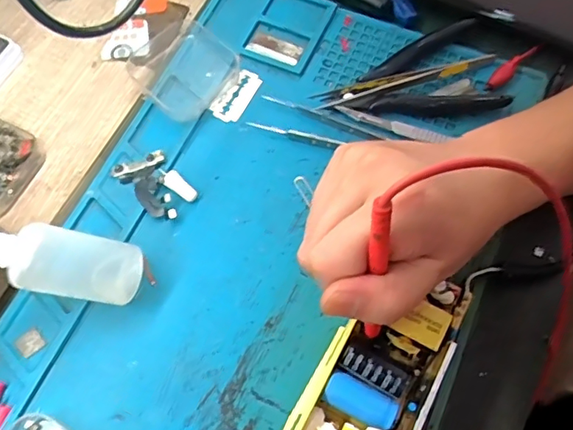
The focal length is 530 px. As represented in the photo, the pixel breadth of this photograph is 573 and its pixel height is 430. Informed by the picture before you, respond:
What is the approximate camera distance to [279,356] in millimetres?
302

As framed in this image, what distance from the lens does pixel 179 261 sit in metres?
0.325

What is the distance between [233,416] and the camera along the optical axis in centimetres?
29.0

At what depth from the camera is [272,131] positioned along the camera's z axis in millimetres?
351

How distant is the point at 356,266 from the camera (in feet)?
0.727

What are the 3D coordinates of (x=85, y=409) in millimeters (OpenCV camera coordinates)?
(-110, 106, 292)

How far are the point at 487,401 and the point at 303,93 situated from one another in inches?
8.75

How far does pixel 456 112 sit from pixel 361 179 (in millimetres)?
156

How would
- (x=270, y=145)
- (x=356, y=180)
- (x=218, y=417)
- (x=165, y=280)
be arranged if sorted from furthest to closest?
(x=270, y=145) > (x=165, y=280) > (x=218, y=417) > (x=356, y=180)

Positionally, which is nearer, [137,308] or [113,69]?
[137,308]

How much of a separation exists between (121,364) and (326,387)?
0.117m

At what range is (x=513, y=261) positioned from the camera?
31.5cm

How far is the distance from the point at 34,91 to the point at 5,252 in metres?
0.159

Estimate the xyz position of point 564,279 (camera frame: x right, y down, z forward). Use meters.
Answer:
(0.163, 0.038, 0.313)

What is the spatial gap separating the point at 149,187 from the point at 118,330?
0.091m

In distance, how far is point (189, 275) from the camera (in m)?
0.322

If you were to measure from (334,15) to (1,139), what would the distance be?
0.244m

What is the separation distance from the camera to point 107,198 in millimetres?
338

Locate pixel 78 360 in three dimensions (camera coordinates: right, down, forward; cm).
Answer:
(-11.8, 8.2, 30.2)

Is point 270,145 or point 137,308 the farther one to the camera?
point 270,145

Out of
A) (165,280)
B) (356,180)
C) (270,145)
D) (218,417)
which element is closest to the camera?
(356,180)

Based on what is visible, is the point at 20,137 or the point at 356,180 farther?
the point at 20,137

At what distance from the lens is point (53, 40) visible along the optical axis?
398mm
